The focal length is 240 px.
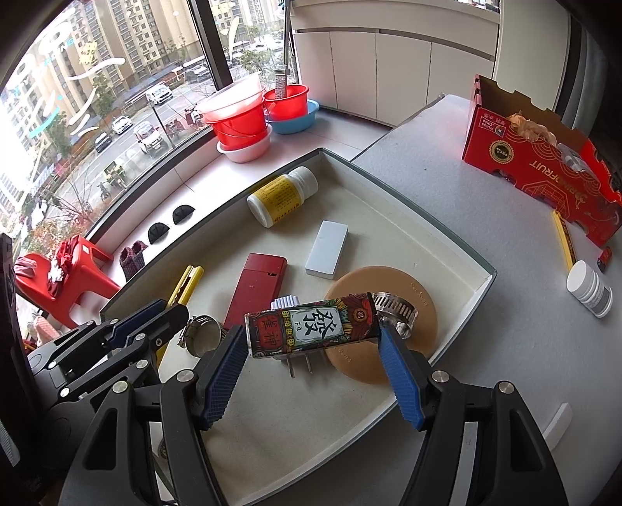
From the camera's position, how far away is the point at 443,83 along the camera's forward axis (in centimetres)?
72.2

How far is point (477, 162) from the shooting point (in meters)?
0.24

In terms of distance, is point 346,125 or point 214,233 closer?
point 214,233

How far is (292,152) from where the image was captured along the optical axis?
1198 millimetres

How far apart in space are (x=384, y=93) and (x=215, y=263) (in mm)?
1287

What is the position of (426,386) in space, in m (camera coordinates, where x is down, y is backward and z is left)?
(0.040, -0.067, -0.038)

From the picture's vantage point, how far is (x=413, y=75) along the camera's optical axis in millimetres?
792

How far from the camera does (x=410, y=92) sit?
0.89m

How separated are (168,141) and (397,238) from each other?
4.777ft

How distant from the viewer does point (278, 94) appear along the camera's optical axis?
3.759 feet

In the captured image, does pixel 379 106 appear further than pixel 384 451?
Yes

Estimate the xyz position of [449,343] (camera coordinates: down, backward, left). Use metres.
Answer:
(0.048, -0.125, -0.084)

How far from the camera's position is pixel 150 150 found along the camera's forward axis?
1.03 m

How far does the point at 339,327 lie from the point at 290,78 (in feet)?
5.85

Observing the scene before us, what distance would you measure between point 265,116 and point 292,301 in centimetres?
140.6

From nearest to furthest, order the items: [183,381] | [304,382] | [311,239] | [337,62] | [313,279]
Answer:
[183,381] < [304,382] < [313,279] < [311,239] < [337,62]

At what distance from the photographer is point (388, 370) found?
98mm

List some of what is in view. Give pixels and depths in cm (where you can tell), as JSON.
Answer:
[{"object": "white block", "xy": [326, 249], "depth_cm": 19.1}, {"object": "red flat case", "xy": [258, 288], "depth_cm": 18.0}, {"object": "yellow pencil", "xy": [563, 241]}, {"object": "small white jar", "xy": [588, 288]}, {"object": "red open cardboard box", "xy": [544, 171]}, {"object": "tray", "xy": [271, 420], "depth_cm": 14.2}]
